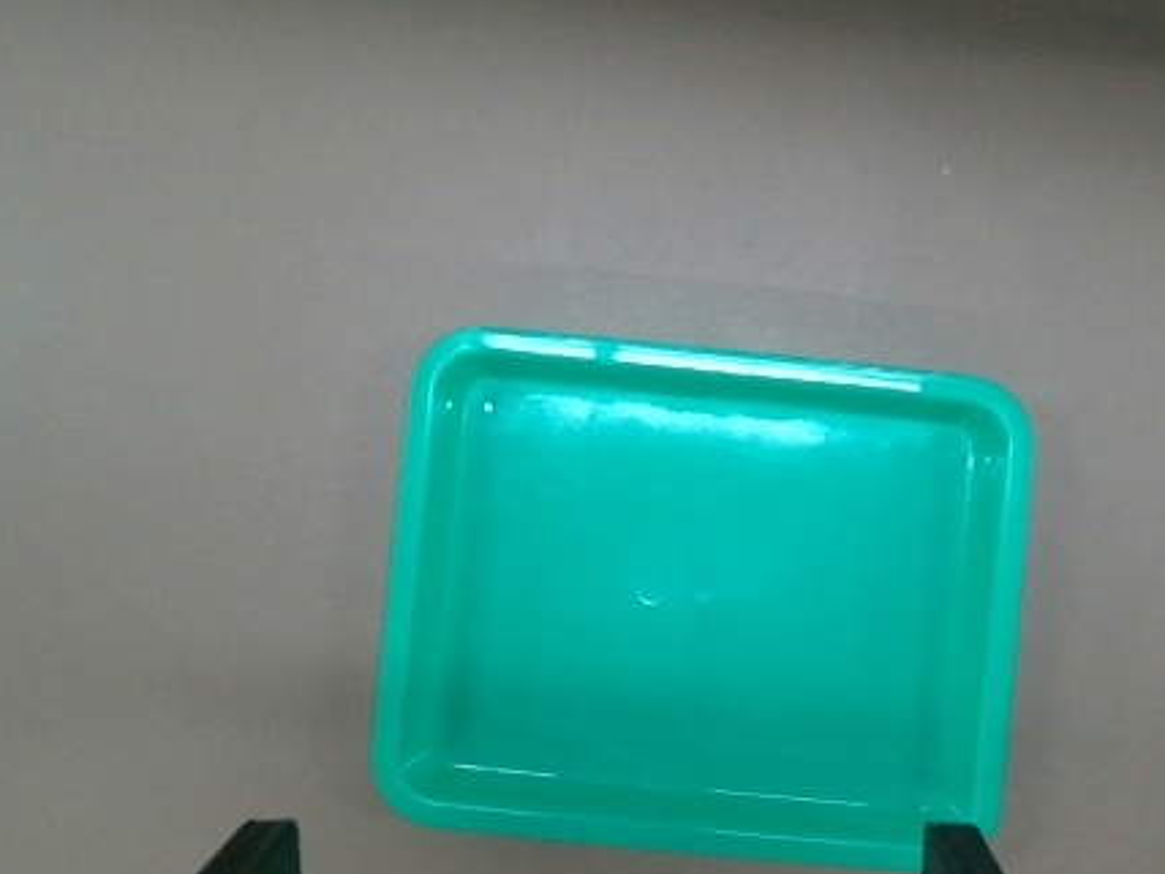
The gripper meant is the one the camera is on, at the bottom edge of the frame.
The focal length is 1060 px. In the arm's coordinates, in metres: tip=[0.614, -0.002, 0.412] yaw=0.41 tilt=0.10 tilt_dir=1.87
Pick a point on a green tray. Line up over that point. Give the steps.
Green tray: pixel (703, 597)
Spot straight below the gripper: (656, 569)
Gap right in the picture ≈ 0.026 m
Gap up in the picture ≈ -0.017 m
Picture right, in the arm's axes = (cos(yaw), sin(yaw)) = (cos(0.41), sin(0.41)) = (0.917, 0.399)
Picture up, in the arm's axes = (-sin(yaw), cos(yaw)) = (-0.399, 0.917)
Move = gap right × picture right + gap up × picture up = 0.026 × (0.917, 0.399) + (-0.017) × (-0.399, 0.917) = (0.031, -0.005) m
Goal = tip + move = (0.614, -0.002) + (0.031, -0.005) = (0.645, -0.007) m
Length of the move = √(0.031² + (-0.005)²) = 0.031 m
Lined up before the move (within 0.02 m)? 0.031 ≥ 0.02, so no
